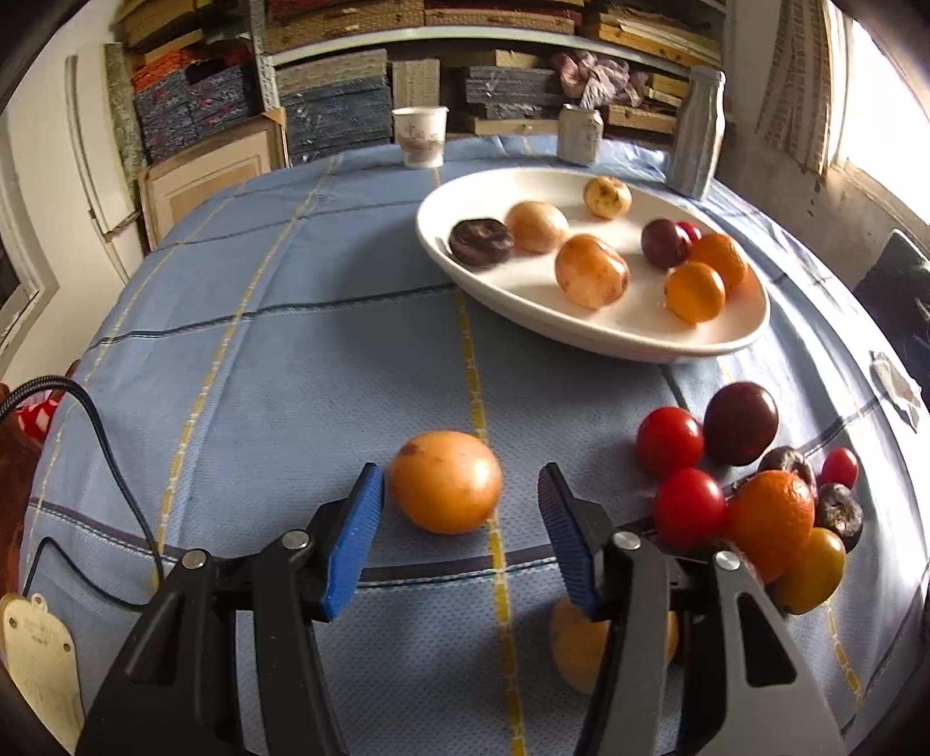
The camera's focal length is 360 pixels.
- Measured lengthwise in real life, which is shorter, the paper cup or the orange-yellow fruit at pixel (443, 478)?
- The orange-yellow fruit
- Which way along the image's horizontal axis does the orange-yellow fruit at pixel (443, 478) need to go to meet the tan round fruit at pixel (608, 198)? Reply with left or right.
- Right
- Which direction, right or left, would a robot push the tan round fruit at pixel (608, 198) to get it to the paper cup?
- Left
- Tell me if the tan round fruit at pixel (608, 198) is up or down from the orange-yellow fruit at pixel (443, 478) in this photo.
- Up
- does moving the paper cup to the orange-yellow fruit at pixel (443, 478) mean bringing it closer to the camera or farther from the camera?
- Closer
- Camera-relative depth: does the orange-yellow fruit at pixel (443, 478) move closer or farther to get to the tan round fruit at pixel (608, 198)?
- Farther
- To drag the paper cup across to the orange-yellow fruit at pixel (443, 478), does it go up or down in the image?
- Down
